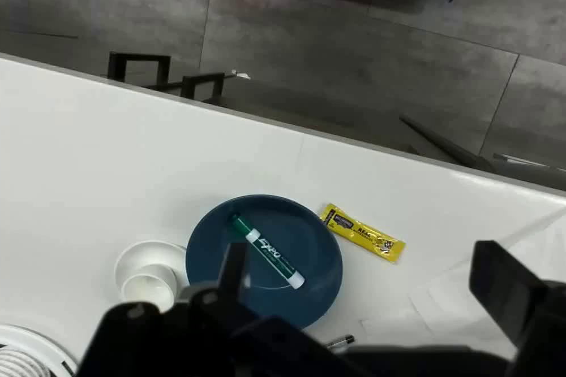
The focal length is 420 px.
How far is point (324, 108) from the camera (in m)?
1.362
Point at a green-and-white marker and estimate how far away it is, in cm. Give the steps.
Position in the image: (270, 252)
Edges: (234, 217), (302, 286)
Size in the image = √((302 − 234)² + (286 − 217)²) = 97 px
True size ≈ 12.2 cm
Distance = focal length × true size / size in the image = 420 × 12.2 / 97 = 52.8 cm
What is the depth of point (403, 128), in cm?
136.2
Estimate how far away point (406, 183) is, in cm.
48.2
